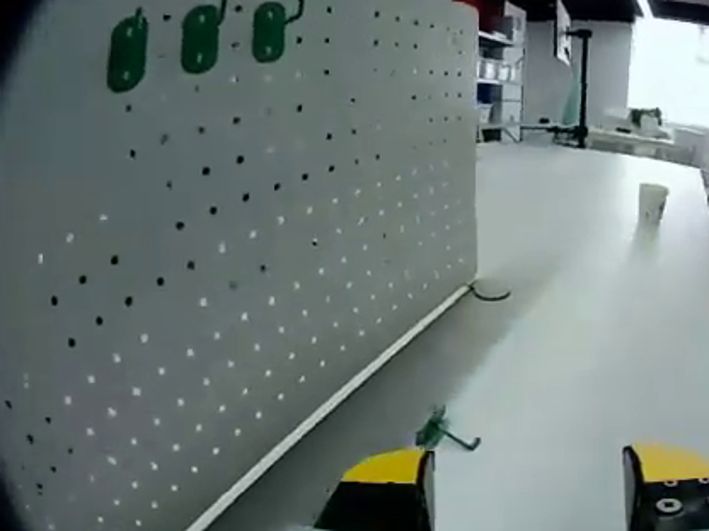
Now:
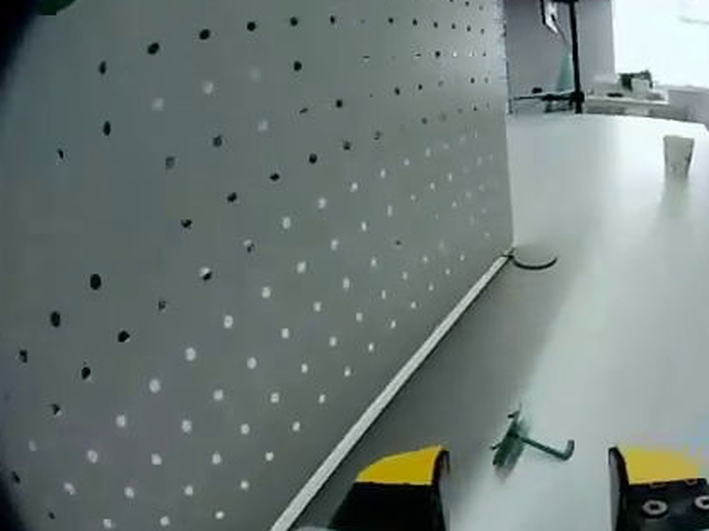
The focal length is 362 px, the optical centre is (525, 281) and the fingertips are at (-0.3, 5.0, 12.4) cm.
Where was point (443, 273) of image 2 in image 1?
[407, 297]
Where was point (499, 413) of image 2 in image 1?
[430, 411]
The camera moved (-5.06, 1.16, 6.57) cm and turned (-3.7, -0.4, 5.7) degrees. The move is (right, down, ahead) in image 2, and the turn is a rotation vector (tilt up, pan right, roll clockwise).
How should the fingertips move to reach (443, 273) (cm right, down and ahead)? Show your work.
Match in image 1: (407, 297)
Lens distortion: too large to triangulate
Depth by eye ≈ 30.0 cm
Right of the camera = (x - centre x) · depth / focal length = (443 - 525) · 30.0 / 362 = -6.8 cm
Down from the camera = (y - centre y) · depth / focal length = (273 - 281) · 30.0 / 362 = -0.7 cm
From the fingertips = (right, down, depth) - fingertips = (-6.8, -0.7, 30.0) - (-0.3, 5.0, 12.4) = (-6.5, -5.7, 17.6) cm
Between the fingers? no
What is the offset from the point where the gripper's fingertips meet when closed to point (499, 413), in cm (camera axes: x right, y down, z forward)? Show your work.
Match in image 1: (430, 411)
Lens distortion: too large to triangulate
Depth by eye ≈ 23.4 cm
Right of the camera ≈ -1.8 cm
Down from the camera ≈ 9.0 cm
From the fingertips = (right, down, depth) - fingertips = (-1.8, 9.0, 23.4) - (-0.3, 5.0, 12.4) = (-1.5, 4.0, 11.0) cm
Between the fingers? no
